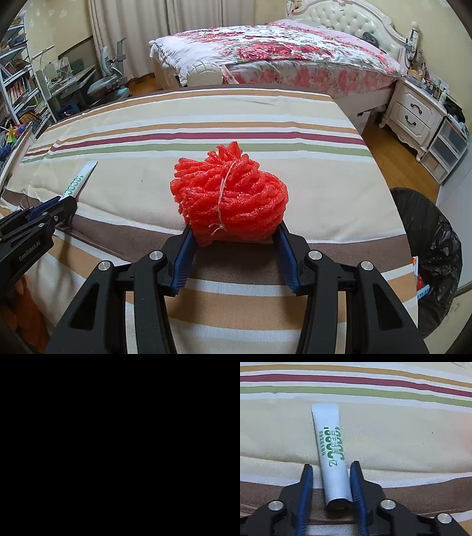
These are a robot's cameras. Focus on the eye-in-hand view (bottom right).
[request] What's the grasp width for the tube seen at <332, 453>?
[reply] About 0.7 in
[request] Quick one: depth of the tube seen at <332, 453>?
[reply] About 5.0 in
